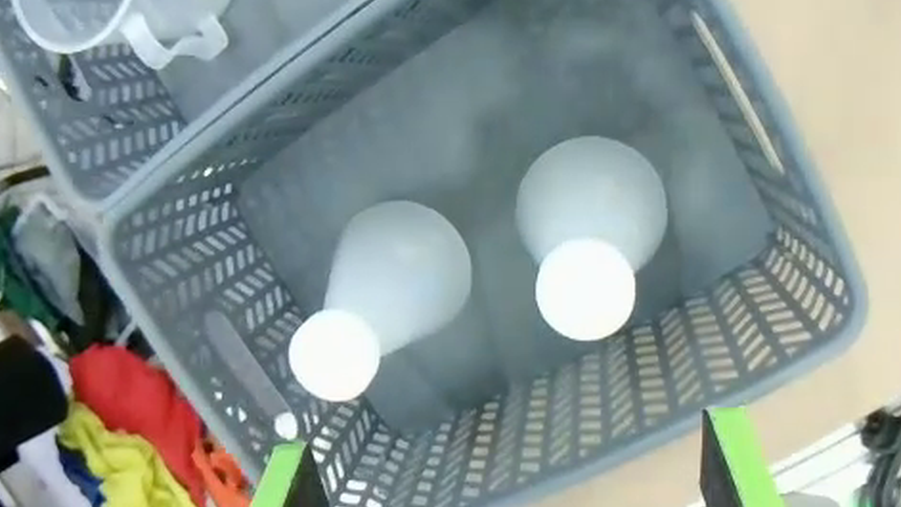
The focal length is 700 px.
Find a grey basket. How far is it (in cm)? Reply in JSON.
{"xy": [492, 412], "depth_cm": 41.3}
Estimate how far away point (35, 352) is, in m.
1.272
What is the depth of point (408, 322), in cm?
33.8
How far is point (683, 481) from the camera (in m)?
0.434
